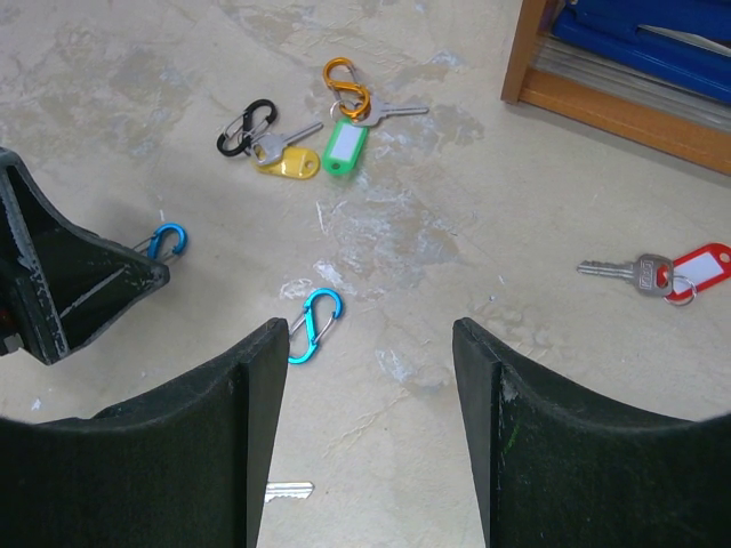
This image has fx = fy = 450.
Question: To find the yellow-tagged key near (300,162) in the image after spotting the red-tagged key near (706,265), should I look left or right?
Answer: left

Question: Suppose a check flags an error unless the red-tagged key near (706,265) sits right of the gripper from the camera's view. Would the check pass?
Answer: yes

